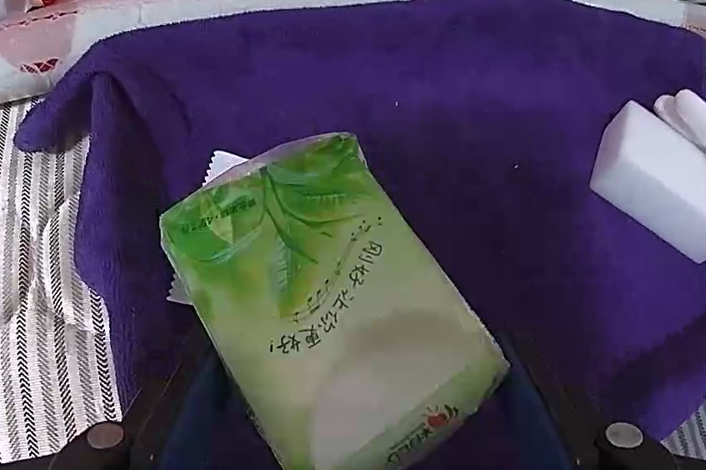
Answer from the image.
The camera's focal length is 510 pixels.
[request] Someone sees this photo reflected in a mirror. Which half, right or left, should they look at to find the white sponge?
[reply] Left
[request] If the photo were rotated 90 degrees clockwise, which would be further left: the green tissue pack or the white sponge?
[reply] The green tissue pack
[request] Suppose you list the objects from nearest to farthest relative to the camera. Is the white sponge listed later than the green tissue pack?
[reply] Yes
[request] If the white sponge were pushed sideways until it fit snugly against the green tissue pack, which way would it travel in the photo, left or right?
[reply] Left
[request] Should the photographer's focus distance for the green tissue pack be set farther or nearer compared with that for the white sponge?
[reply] Nearer
